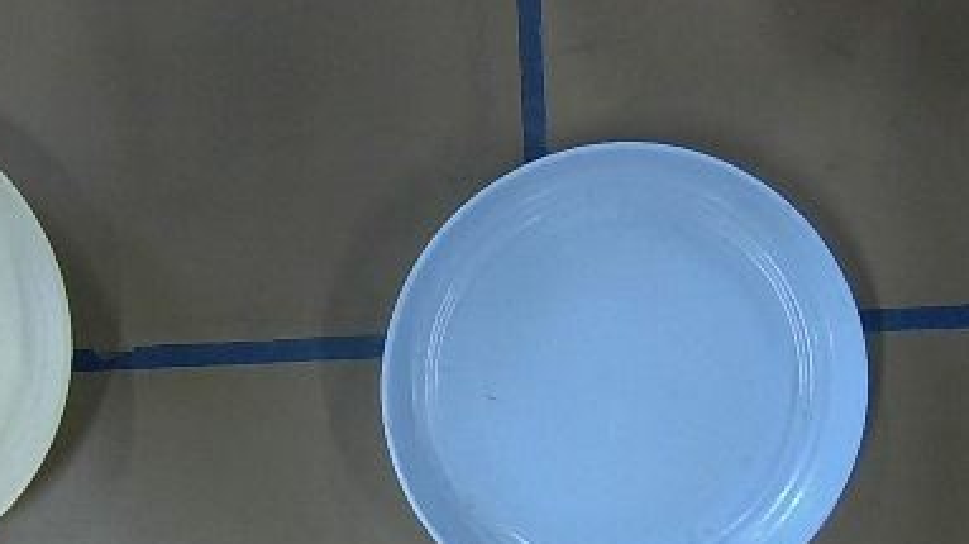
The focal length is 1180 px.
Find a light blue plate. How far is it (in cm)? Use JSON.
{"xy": [628, 352], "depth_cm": 49.9}
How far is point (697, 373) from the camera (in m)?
0.500
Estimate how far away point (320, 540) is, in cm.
50.8
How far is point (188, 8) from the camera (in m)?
0.487
